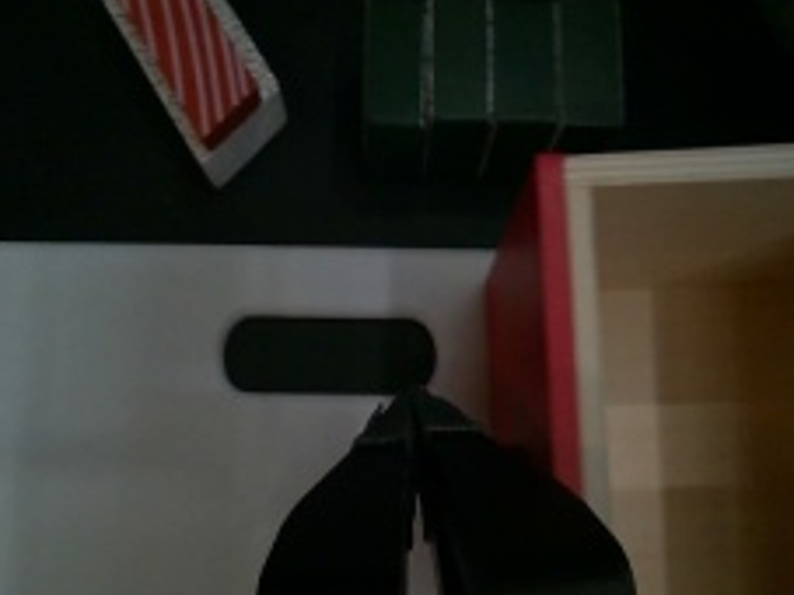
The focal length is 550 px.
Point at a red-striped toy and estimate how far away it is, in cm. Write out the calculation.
Position in the image: (183, 40)
Opposite edges: (140, 63), (229, 8)
Apparent size = √((229 - 140)² + (63 - 8)²) = 105 px
Actual size ≈ 3.8 cm
Depth = focal length · actual size / apparent size = 550 · 3.8 / 105 = 19.9 cm
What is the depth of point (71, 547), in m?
0.215
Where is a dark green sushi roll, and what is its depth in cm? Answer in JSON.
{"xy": [480, 64], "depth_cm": 18.9}
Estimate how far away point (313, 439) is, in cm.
21.7
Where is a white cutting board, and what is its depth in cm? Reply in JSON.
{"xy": [148, 502], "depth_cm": 21.7}
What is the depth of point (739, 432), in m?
0.210
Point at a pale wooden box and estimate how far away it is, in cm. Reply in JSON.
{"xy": [690, 362], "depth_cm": 21.3}
